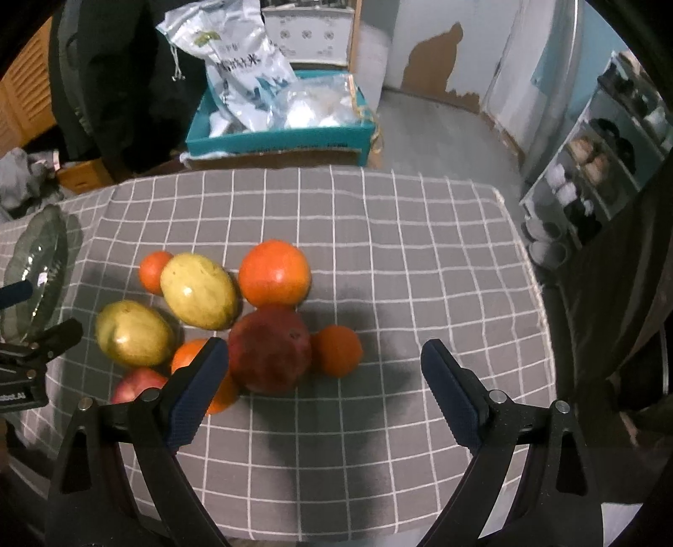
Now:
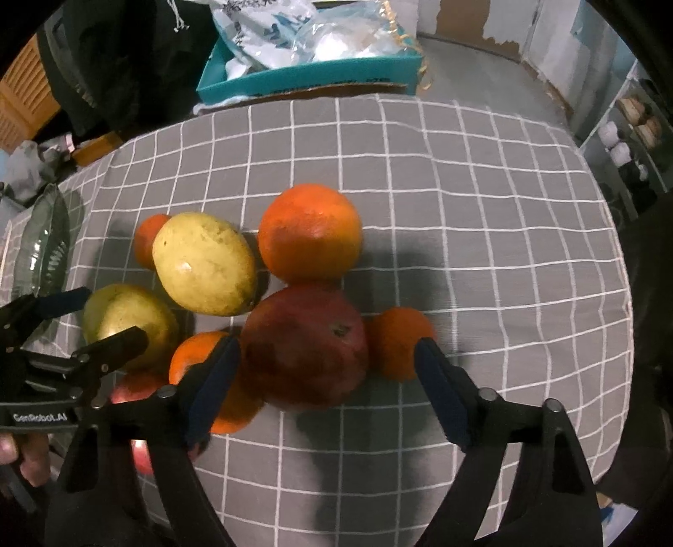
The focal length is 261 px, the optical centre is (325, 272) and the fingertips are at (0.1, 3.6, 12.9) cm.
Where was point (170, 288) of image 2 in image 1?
[175, 306]
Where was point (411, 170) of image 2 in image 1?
[351, 229]
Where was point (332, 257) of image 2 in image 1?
[289, 292]
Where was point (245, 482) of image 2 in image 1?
[222, 461]
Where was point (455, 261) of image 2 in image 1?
[380, 296]
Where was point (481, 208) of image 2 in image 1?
[404, 257]
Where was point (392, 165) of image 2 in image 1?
[336, 225]
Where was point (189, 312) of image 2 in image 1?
[180, 327]
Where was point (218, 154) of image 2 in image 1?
[206, 207]
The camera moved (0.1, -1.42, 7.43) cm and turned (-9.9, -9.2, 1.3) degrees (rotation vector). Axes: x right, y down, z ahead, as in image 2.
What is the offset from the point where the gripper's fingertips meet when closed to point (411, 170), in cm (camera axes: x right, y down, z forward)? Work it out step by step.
Same point in image 1: (351, 229)
Lens distortion: too large to triangulate
Estimated depth ≈ 19.5 cm
Right of the camera ≈ 7.1 cm
Down from the camera ≈ -8.4 cm
Offset = (right, down, depth) - fingertips = (7.1, -8.4, 19.5) - (0.1, 3.6, 12.9) = (7.0, -12.0, 6.6) cm
Between the fingers? no
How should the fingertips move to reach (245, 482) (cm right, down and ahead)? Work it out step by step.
Same point in image 1: (222, 461)
Lens distortion: too large to triangulate
Estimated depth ≈ 13.2 cm
Right of the camera ≈ -5.6 cm
Down from the camera ≈ 14.8 cm
Offset = (right, down, depth) - fingertips = (-5.6, 14.8, 13.2) - (0.1, 3.6, 12.9) = (-5.7, 11.2, 0.3) cm
Between the fingers? no
